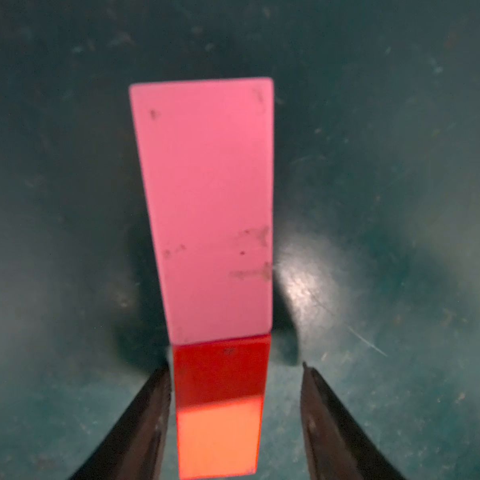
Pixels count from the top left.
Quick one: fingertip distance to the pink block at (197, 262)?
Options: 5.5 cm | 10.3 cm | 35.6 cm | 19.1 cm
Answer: 5.5 cm
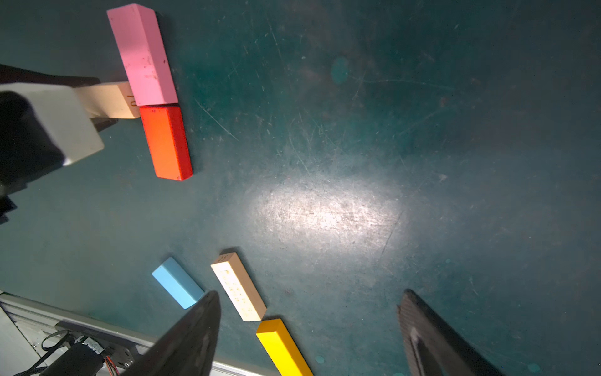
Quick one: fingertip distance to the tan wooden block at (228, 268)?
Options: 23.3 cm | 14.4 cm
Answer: 14.4 cm
